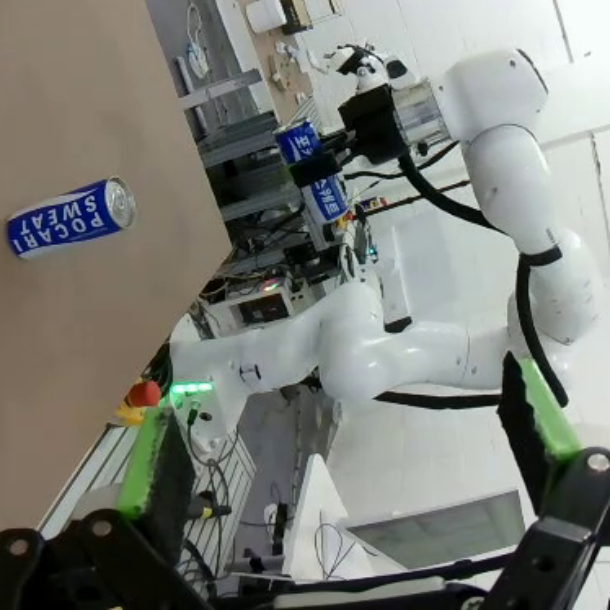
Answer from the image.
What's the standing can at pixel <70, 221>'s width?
Around 1.9 inches.
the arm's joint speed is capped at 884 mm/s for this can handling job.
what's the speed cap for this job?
884 mm/s
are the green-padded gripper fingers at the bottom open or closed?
they're open, with a wide gap between them.
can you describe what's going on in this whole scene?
a white robot arm with a black gripper is holding a blue can beside a brown table, where another blue can sits. the view is tilted, with green-padded gripper fingers in the foreground. behind them there are cables, equipment and a pale floor.
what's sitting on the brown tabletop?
a blue and white pocari sweat can
